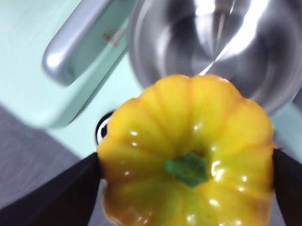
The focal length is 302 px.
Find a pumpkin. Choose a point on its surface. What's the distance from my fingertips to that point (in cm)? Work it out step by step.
Where the fingertips would meet: pixel (187, 161), depth ≈ 12.3 cm
Pumpkin: pixel (186, 160), depth ≈ 10.6 cm
Forward = object depth − fingertip depth = 10.6 − 12.3 = -1.7 cm
Right of the fingertips ≈ 0.0 cm
Down from the fingertips ≈ -0.4 cm
Total distance = √(forward² + right² + down²) = √((-1.7)² + 0.0² + (-0.4)²) = 1.7 cm
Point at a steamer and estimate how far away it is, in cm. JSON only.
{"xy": [223, 23], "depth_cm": 32.7}
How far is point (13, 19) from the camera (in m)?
0.322
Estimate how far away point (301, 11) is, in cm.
25.4
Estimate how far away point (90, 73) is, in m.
0.311
